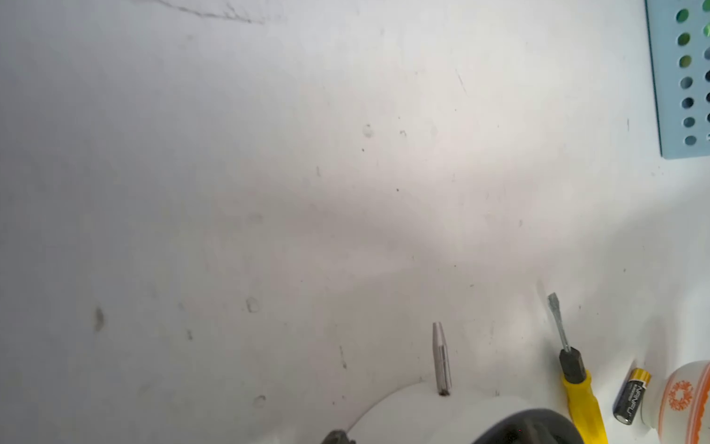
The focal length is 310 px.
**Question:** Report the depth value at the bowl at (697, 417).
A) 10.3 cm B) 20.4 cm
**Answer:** B) 20.4 cm

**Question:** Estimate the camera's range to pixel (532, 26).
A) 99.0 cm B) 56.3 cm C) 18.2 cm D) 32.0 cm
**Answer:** C) 18.2 cm

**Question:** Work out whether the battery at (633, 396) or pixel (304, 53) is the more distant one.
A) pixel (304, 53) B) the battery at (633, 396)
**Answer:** B) the battery at (633, 396)

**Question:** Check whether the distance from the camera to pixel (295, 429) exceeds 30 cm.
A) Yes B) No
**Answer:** B) No

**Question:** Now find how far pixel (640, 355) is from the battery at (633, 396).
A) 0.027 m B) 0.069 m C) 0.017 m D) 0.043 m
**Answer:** D) 0.043 m

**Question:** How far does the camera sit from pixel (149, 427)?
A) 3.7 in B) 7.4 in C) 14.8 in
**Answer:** A) 3.7 in

